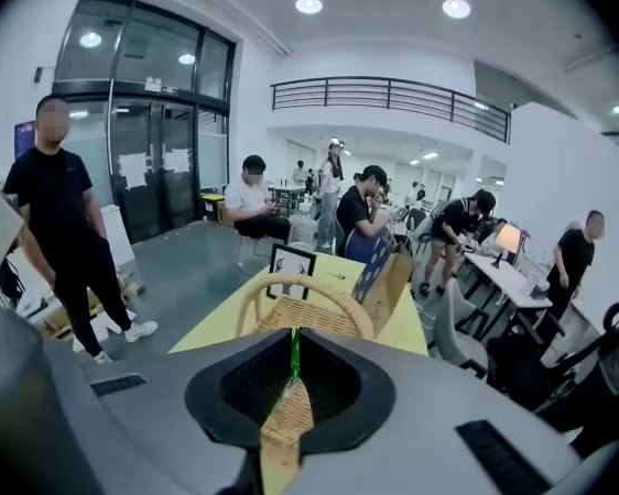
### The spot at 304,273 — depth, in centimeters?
approx. 51.2 cm

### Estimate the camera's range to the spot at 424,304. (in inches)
approx. 67.3 in

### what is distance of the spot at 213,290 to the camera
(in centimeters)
approx. 154.0 cm

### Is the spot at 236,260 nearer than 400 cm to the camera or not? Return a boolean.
true

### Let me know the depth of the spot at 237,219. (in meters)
approx. 1.535 m

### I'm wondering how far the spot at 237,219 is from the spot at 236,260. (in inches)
approx. 31.0 in

